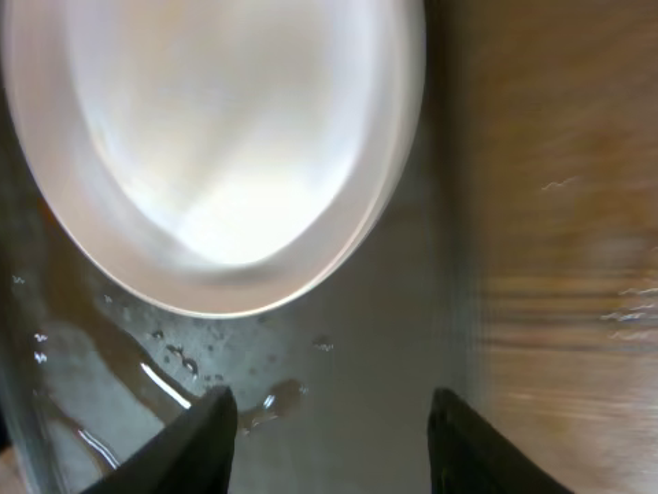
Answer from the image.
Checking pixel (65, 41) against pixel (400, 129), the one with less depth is pixel (400, 129).
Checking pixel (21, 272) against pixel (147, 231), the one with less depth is pixel (147, 231).
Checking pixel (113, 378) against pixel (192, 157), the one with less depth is pixel (192, 157).
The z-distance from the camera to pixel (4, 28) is 24.1 centimetres.
